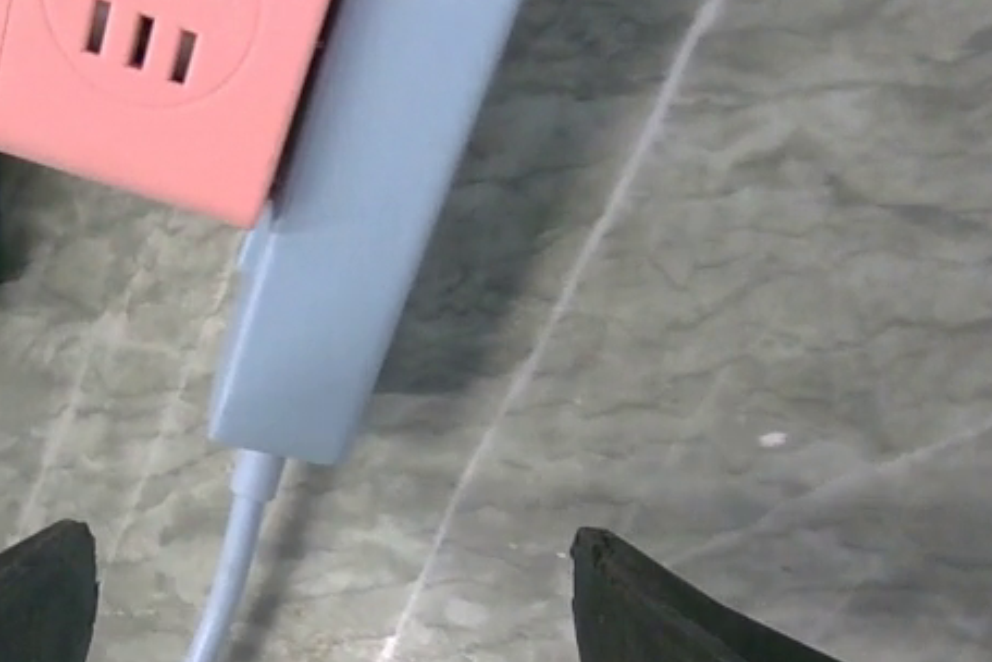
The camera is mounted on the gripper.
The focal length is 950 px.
> Hauling the pale blue strip located at <388, 192> over to the pink cube located at <127, 27>, which side of the pale blue strip located at <388, 192> is the trailing side, right or left?
right
> If you stuck a marker halfway between the pink cube located at <127, 27> and the pale blue strip located at <388, 192>, which side of the marker would the pale blue strip located at <388, 192> be on, right or left?
right
